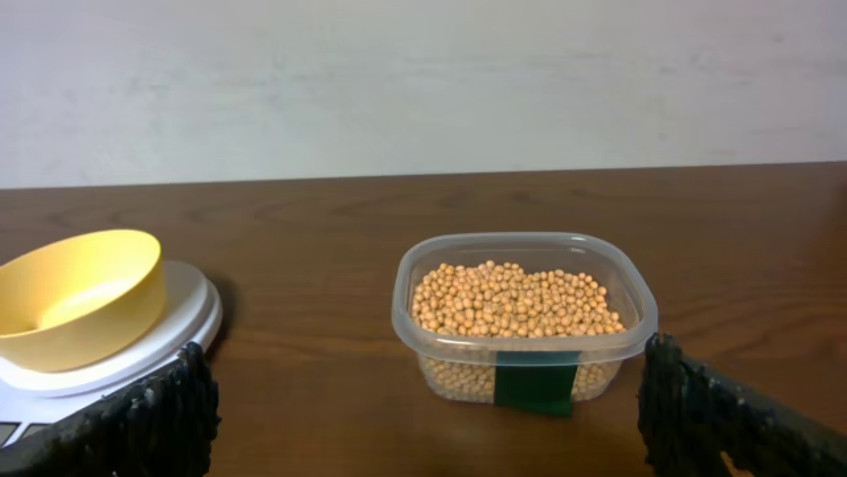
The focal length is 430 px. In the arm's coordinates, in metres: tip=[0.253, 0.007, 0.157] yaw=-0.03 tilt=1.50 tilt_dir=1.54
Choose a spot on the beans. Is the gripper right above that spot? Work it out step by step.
Beans: pixel (516, 298)
Where the gripper would land: below the image
Gap right in the image ≈ 0.057 m
Gap up in the image ≈ 0.169 m
Image right, in the arm's axes = (cos(yaw), sin(yaw)) = (cos(-0.03), sin(-0.03)) = (1.000, -0.030)
Image up, in the arm's axes = (-sin(yaw), cos(yaw)) = (0.030, 1.000)
Move = gap right · image right + gap up · image up = 0.057 · (1.000, -0.030) + 0.169 · (0.030, 1.000) = (0.062, 0.167) m
Goal = tip + move = (0.253, 0.007) + (0.062, 0.167) = (0.315, 0.174) m
Length of the move = √(0.062² + 0.167²) = 0.178 m
Lined up (within 0.02 m)? 0.178 ≥ 0.02, so no
